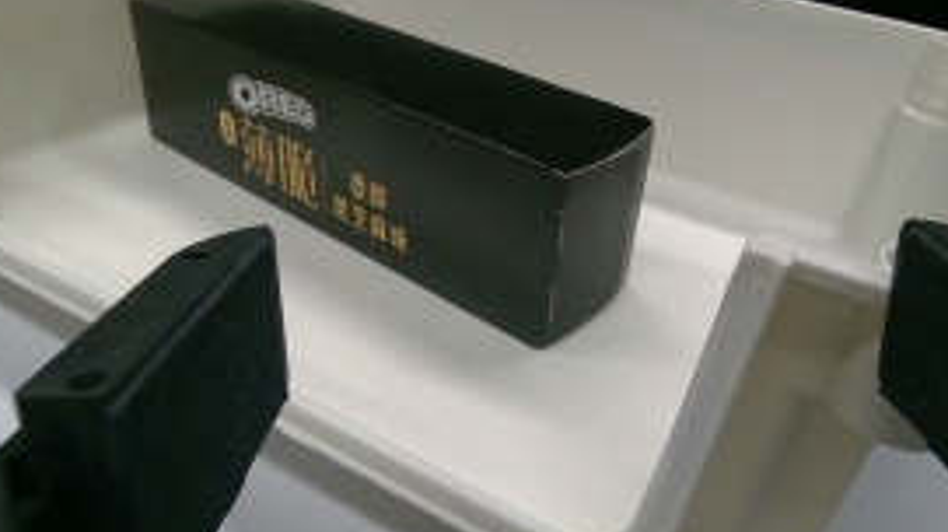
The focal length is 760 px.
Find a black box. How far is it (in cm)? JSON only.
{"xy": [463, 166], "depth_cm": 19.8}
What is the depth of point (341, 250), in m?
0.243
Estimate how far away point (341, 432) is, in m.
0.139
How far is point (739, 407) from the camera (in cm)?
12.4
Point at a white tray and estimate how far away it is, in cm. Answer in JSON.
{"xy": [5, 124], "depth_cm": 26.2}
